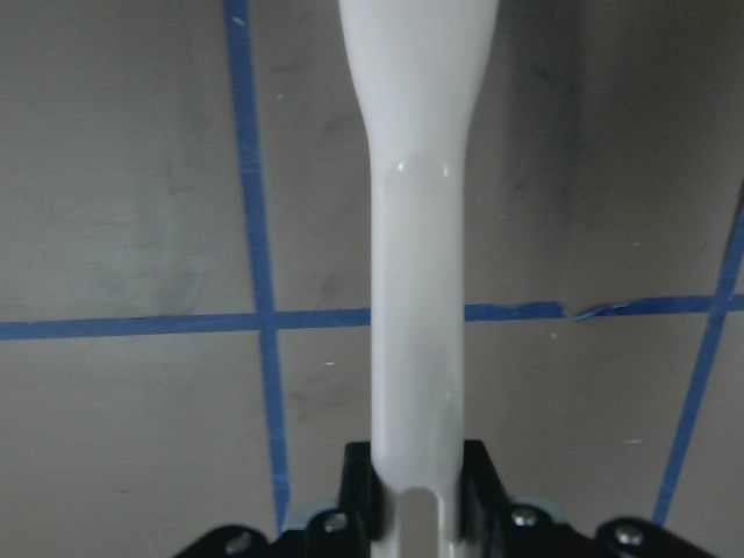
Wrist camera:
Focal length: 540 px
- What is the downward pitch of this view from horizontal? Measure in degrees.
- about 66 degrees
